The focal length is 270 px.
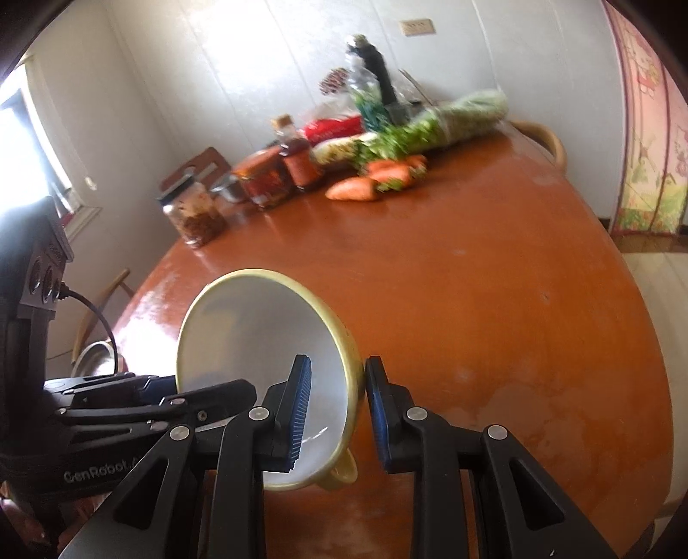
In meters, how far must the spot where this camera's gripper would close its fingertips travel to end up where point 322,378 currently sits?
0.02

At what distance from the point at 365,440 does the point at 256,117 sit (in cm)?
136.0

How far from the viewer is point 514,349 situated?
0.523 ft

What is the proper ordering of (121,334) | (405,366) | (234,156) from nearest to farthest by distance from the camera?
1. (405,366)
2. (121,334)
3. (234,156)

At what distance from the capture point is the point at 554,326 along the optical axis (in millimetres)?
155

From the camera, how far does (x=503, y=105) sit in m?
0.39

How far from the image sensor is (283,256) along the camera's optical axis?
0.34 metres

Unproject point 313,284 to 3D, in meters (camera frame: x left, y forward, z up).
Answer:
(0.027, 0.282, 0.010)

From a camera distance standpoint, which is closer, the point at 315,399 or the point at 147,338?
the point at 315,399

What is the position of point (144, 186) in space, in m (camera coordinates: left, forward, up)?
(1.022, 1.032, 0.567)

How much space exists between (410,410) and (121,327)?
1.944 ft

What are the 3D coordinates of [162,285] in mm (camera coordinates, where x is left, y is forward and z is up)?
(360, 454, 18)

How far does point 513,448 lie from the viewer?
0.06 m

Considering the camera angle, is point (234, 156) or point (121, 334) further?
point (234, 156)

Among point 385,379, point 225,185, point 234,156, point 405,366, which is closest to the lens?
point 385,379

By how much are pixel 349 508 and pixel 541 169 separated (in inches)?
19.13

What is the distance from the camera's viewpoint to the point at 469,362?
0.17m

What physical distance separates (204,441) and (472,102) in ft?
2.13

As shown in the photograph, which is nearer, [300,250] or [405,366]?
[405,366]

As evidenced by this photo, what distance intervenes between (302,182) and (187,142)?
127.7cm

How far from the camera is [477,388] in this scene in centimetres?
15.3

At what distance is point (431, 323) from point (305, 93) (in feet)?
3.85

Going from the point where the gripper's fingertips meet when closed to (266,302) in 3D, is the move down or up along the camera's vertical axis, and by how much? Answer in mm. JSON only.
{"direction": "up", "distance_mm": 32}

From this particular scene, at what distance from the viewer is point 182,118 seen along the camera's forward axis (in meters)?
1.04

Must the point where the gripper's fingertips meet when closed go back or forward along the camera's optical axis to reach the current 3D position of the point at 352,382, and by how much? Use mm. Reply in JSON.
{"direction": "back", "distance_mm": 28}

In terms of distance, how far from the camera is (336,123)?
57.5 centimetres

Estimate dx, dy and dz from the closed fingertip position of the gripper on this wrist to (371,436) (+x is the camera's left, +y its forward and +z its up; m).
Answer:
(-0.020, 0.028, -0.058)
